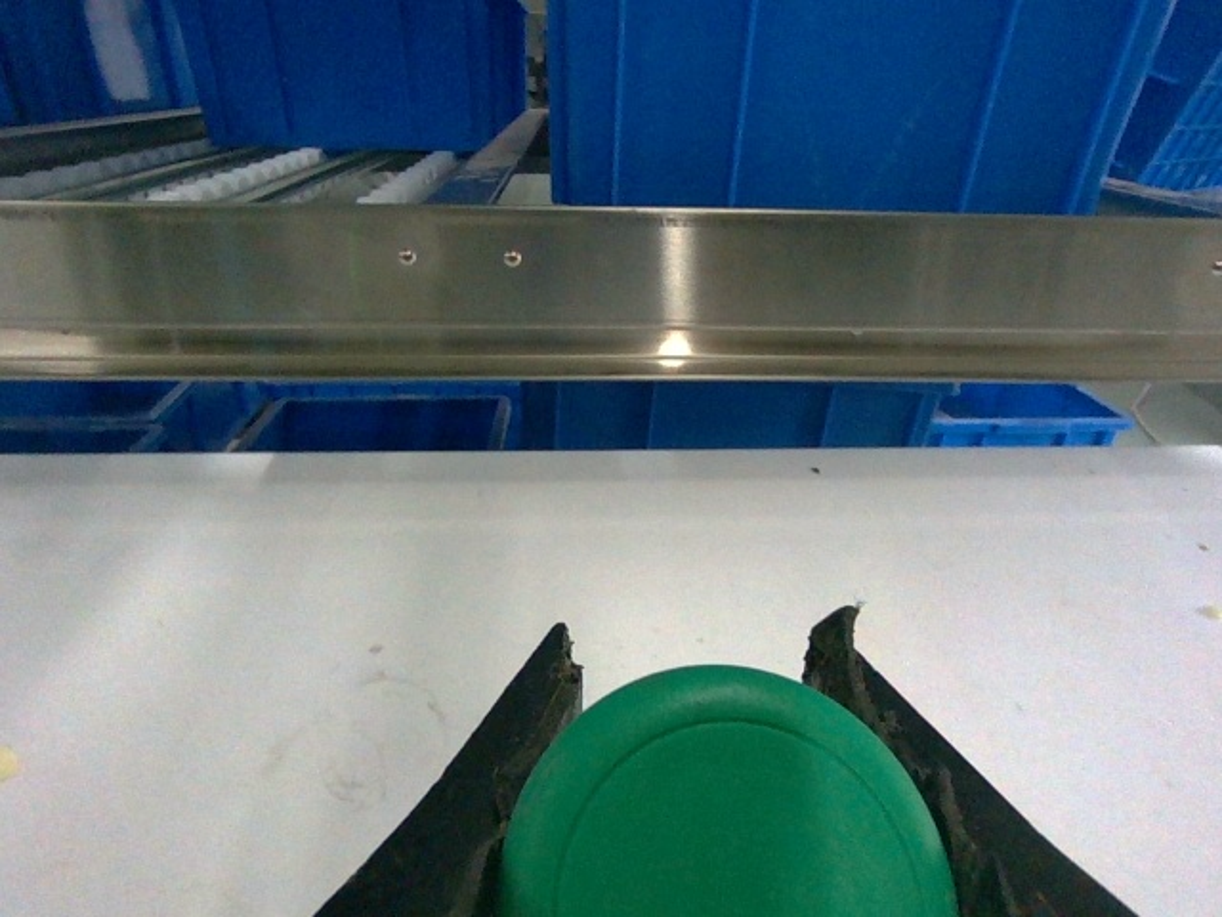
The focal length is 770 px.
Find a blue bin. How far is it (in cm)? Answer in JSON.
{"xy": [982, 106], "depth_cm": 40.3}
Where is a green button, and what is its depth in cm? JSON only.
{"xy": [715, 791], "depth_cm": 6.5}
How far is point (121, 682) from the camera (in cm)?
37.4
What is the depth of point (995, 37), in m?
0.386
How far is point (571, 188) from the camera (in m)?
0.421
